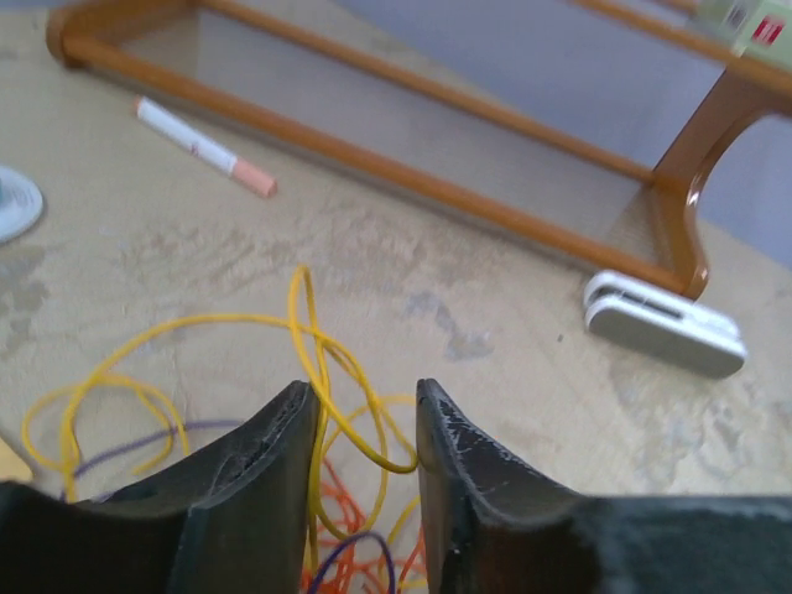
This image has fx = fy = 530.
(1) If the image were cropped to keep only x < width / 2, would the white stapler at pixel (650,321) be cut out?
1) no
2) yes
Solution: 2)
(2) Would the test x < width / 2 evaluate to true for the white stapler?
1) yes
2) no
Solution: 2)
